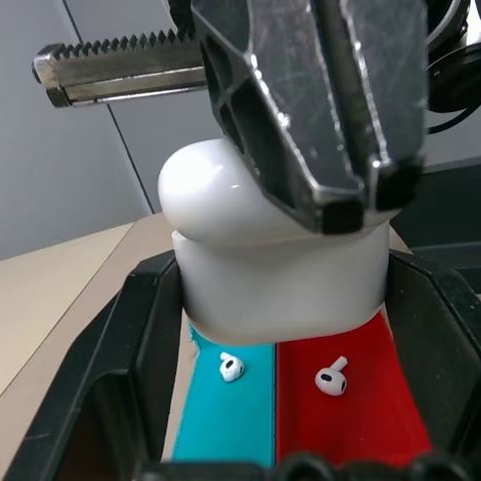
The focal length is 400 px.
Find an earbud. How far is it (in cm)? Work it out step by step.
Location: (330, 380)
Opposite edges: (317, 375), (344, 376)
Size in the image = sqrt((344 - 317)**2 + (376 - 375)**2) = 27 px
Physical size ~ 1.6 cm
Distance = focal length * physical size / size in the image = 400 * 1.6 / 27 = 23.7 cm
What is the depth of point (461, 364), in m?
0.06
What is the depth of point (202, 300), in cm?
8.9
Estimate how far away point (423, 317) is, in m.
0.08
